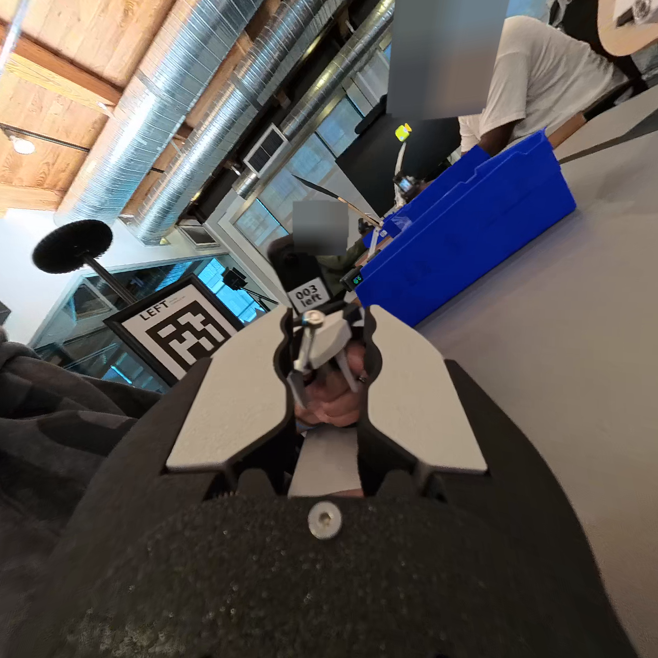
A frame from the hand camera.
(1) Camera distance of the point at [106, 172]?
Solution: around 2534mm
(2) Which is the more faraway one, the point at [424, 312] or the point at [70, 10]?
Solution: the point at [70, 10]
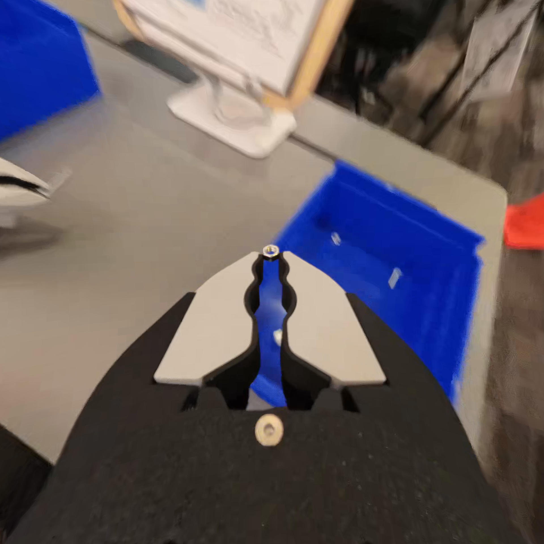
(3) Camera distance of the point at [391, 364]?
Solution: around 67mm
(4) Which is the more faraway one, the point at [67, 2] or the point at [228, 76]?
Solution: the point at [67, 2]
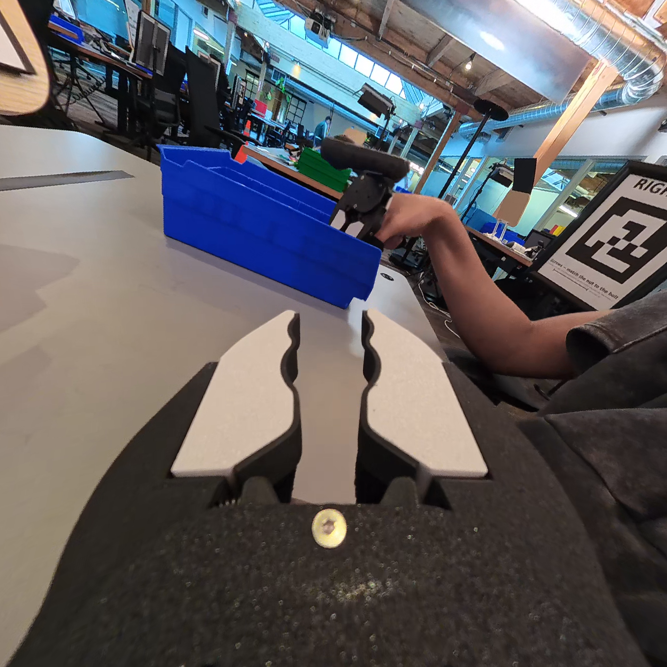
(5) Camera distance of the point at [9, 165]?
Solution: around 350mm
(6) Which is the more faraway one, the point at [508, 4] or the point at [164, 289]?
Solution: the point at [508, 4]
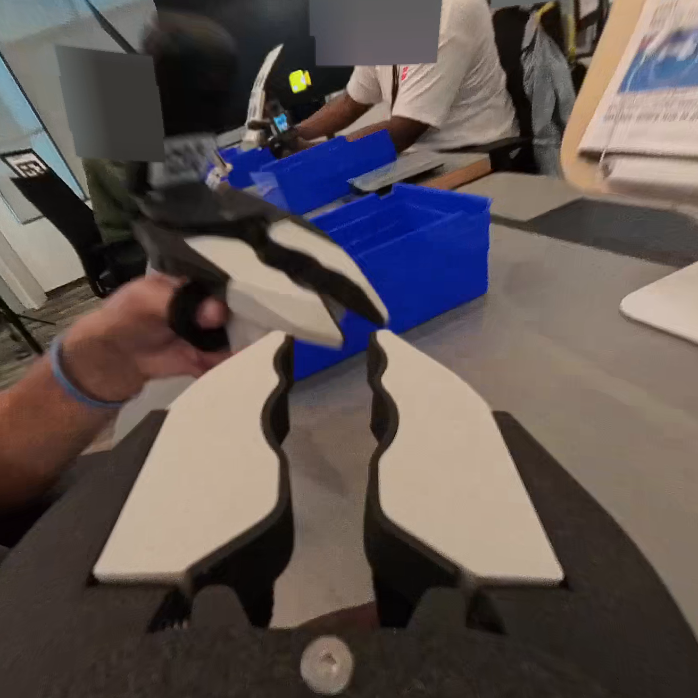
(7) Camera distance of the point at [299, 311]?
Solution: around 187mm
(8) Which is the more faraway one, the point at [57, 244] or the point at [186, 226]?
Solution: the point at [57, 244]
